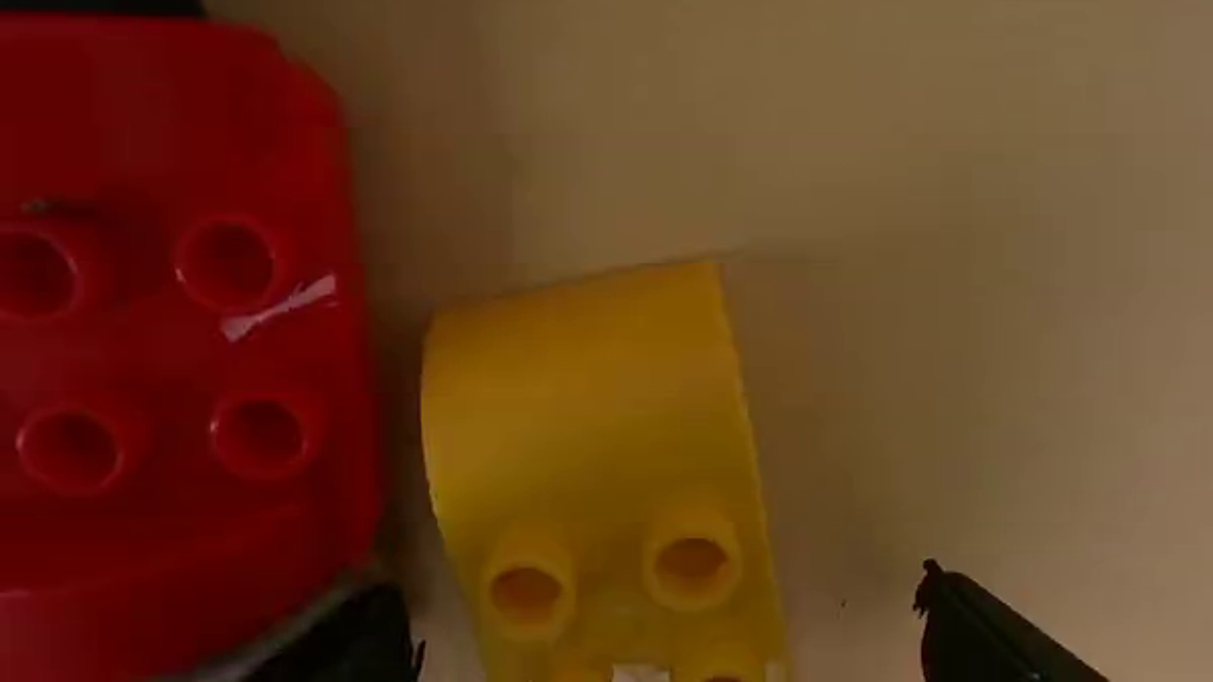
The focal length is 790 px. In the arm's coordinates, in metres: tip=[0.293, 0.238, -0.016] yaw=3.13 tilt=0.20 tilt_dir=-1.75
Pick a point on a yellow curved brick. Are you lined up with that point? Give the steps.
Yellow curved brick: at (610, 452)
Going straight down, the gripper lands at: (669, 622)
Offset right in the image ~ -0.006 m
Offset up in the image ~ 0.026 m
Image right, in the arm's axes = (cos(yaw), sin(yaw)) = (cos(3.13), sin(3.13)) = (-1.000, 0.012)
Image up, in the arm's axes = (-sin(yaw), cos(yaw)) = (-0.012, -1.000)
Move = offset right * image right + offset up * image up = -0.006 * (-1.000, 0.012) + 0.026 * (-0.012, -1.000) = (0.006, -0.026) m
Goal = tip + move = (0.293, 0.238) + (0.006, -0.026) = (0.299, 0.212) m
Distance to move = sqrt(0.006**2 + (-0.026)**2) = 0.027 m
Lined up (within 0.02 m)? 0.027 >= 0.02, so no
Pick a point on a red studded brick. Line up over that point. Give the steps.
Red studded brick: at (165, 308)
Going straight down, the gripper lands at: (669, 622)
Offset right in the image ~ -0.042 m
Offset up in the image ~ 0.043 m
Image right, in the arm's axes = (cos(yaw), sin(yaw)) = (cos(3.13), sin(3.13)) = (-1.000, 0.012)
Image up, in the arm's axes = (-sin(yaw), cos(yaw)) = (-0.012, -1.000)
Move = offset right * image right + offset up * image up = -0.042 * (-1.000, 0.012) + 0.043 * (-0.012, -1.000) = (0.041, -0.044) m
Goal = tip + move = (0.293, 0.238) + (0.041, -0.044) = (0.334, 0.194) m
Distance to move = sqrt(0.041**2 + (-0.044)**2) = 0.060 m
Lined up already (within 0.02 m)? 0.060 >= 0.02, so no
